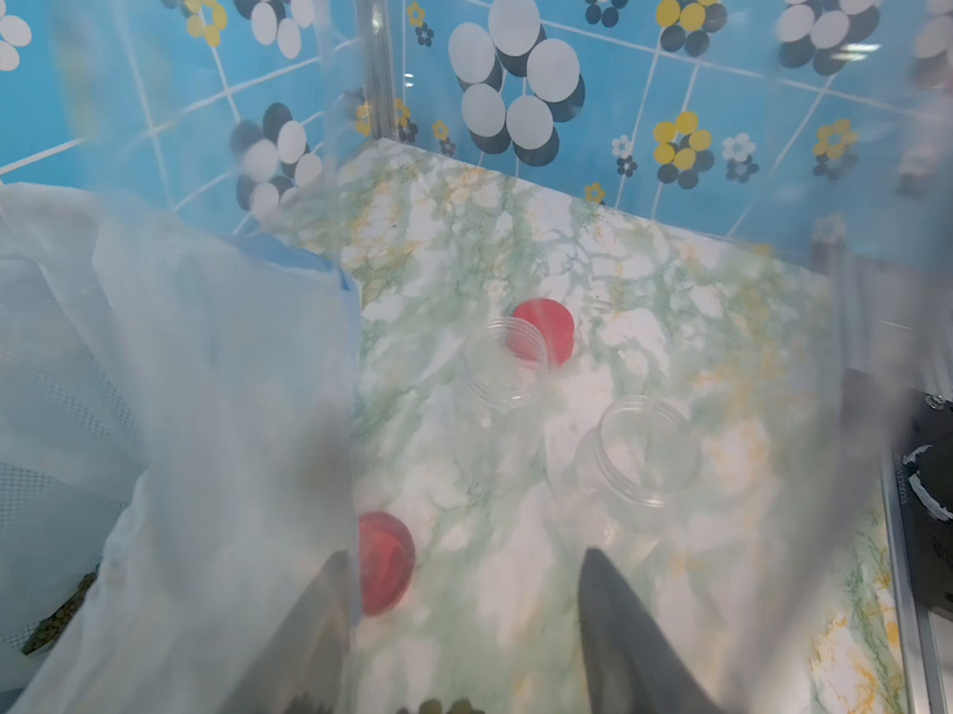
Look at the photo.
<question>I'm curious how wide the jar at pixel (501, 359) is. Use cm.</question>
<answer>8.2 centimeters</answer>
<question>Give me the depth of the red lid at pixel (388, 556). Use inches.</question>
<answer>13.5 inches</answer>
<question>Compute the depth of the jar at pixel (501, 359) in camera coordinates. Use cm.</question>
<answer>47.1 centimeters</answer>
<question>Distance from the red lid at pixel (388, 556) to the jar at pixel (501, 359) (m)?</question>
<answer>0.204 meters</answer>
